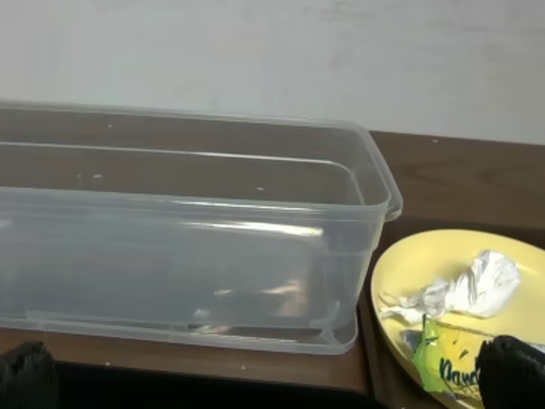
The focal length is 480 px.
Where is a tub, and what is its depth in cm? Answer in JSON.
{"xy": [113, 225], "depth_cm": 26.4}
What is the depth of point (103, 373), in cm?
23.4
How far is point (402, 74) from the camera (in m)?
0.573
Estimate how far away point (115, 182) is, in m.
0.389
